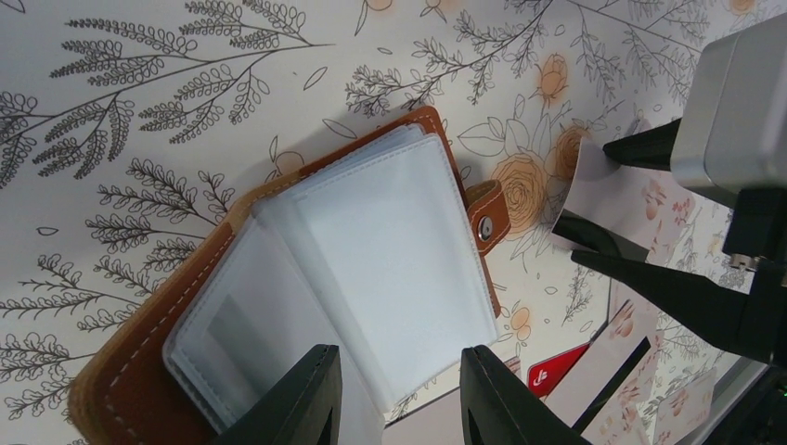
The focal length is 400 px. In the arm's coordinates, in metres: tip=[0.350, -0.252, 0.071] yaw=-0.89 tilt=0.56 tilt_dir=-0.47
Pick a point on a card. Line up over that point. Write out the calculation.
Card: at (684, 408)
Spot straight below the gripper: (332, 298)
Error right in the picture ≈ 0.302 m
Error up in the picture ≈ -0.171 m
Picture right, in the arm's axes = (cos(yaw), sin(yaw)) = (cos(-0.89), sin(-0.89)) = (0.629, -0.777)
Picture up, in the arm's axes = (-sin(yaw), cos(yaw)) = (0.777, 0.629)
Move = error right × picture right + error up × picture up = 0.302 × (0.629, -0.777) + (-0.171) × (0.777, 0.629) = (0.057, -0.342) m
New position = tip + move = (0.350, -0.252) + (0.057, -0.342) = (0.407, -0.594) m
Length of the move = √(0.057² + (-0.342)²) = 0.347 m
Already lined up (within 0.02 m)? 0.347 ≥ 0.02, so no
